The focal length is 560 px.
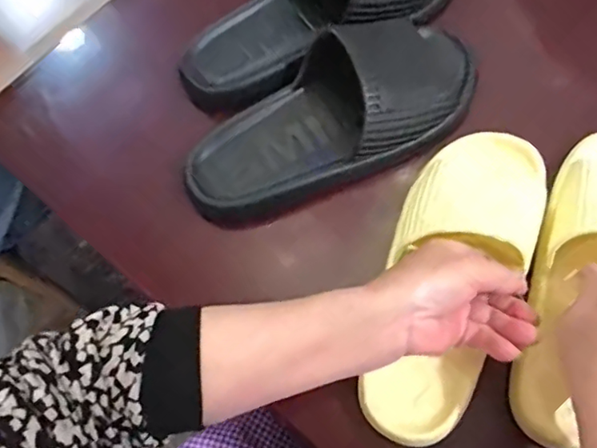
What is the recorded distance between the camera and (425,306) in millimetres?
343

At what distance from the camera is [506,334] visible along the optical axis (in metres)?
0.370

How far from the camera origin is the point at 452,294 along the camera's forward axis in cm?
35.1

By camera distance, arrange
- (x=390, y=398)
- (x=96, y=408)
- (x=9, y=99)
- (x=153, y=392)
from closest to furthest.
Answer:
(x=96, y=408) < (x=153, y=392) < (x=390, y=398) < (x=9, y=99)

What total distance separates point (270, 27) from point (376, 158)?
0.162 m

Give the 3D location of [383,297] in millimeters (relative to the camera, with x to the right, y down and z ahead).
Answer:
(54, 47, 342)

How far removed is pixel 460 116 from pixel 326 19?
145mm

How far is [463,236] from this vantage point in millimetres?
394

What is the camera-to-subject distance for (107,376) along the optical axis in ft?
1.083

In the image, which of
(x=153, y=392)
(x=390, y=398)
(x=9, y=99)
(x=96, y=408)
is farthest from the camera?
(x=9, y=99)

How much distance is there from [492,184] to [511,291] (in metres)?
0.125

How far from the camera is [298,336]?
0.345m

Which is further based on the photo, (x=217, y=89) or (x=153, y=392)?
(x=217, y=89)

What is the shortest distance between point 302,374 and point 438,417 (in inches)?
4.52

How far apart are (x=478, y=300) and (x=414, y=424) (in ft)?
0.336

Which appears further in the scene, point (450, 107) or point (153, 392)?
point (450, 107)

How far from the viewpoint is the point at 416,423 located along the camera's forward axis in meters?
0.389

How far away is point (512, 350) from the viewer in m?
0.355

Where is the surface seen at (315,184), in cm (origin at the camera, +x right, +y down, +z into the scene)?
(1.7, -3.2, 48.4)

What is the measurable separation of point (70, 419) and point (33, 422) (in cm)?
2.2

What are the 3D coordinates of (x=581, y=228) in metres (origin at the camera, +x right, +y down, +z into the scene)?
(0.210, 0.004, 0.398)

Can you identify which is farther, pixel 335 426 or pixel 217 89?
pixel 335 426

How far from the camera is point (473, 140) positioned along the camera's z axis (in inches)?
18.74
